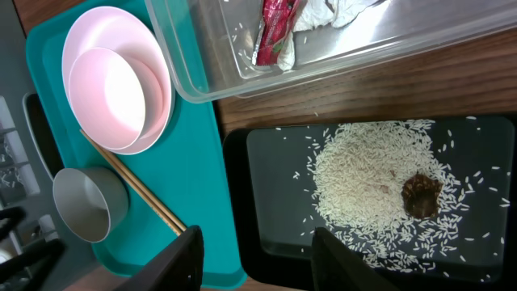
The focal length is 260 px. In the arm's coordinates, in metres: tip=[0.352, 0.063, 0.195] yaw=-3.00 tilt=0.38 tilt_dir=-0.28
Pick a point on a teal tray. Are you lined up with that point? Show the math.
Teal tray: at (178, 166)
Where the gripper would land: (322, 129)
Error right in the image ≈ -0.186 m
Error up in the image ≈ -0.069 m
Image right, in the arm's axes = (cos(yaw), sin(yaw)) = (cos(-3.00), sin(-3.00)) = (-0.990, -0.141)
Image up, in the arm's axes = (-sin(yaw), cos(yaw)) = (0.141, -0.990)
Move = error right · image right + error up · image up = -0.186 · (-0.990, -0.141) + (-0.069) · (0.141, -0.990) = (0.174, 0.095) m
Target = tip + move = (0.352, 0.063) + (0.174, 0.095) = (0.526, 0.158) m
Length of the move = √(0.174² + 0.095²) = 0.198 m
Lined up (within 0.02 m)? 0.198 ≥ 0.02, so no
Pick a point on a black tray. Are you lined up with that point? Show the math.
Black tray: at (271, 206)
Where the gripper would land: (322, 129)
Error right in the image ≈ -0.052 m
Error up in the image ≈ -0.101 m
Image right, in the arm's axes = (cos(yaw), sin(yaw)) = (cos(-3.00), sin(-3.00)) = (-0.990, -0.141)
Image up, in the arm's axes = (-sin(yaw), cos(yaw)) = (0.141, -0.990)
Move = error right · image right + error up · image up = -0.052 · (-0.990, -0.141) + (-0.101) · (0.141, -0.990) = (0.037, 0.107) m
Target = tip + move = (0.352, 0.063) + (0.037, 0.107) = (0.389, 0.170) m
Length of the move = √(0.037² + 0.107²) = 0.113 m
Lined up (within 0.02 m)? 0.113 ≥ 0.02, so no
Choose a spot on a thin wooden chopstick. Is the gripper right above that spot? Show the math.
Thin wooden chopstick: at (167, 217)
Where the gripper would land: (322, 129)
Error right in the image ≈ -0.209 m
Error up in the image ≈ -0.148 m
Image right, in the arm's axes = (cos(yaw), sin(yaw)) = (cos(-3.00), sin(-3.00)) = (-0.990, -0.141)
Image up, in the arm's axes = (-sin(yaw), cos(yaw)) = (0.141, -0.990)
Move = error right · image right + error up · image up = -0.209 · (-0.990, -0.141) + (-0.148) · (0.141, -0.990) = (0.186, 0.176) m
Target = tip + move = (0.352, 0.063) + (0.186, 0.176) = (0.538, 0.239) m
Length of the move = √(0.186² + 0.176²) = 0.256 m
Lined up (within 0.02 m)? 0.256 ≥ 0.02, so no
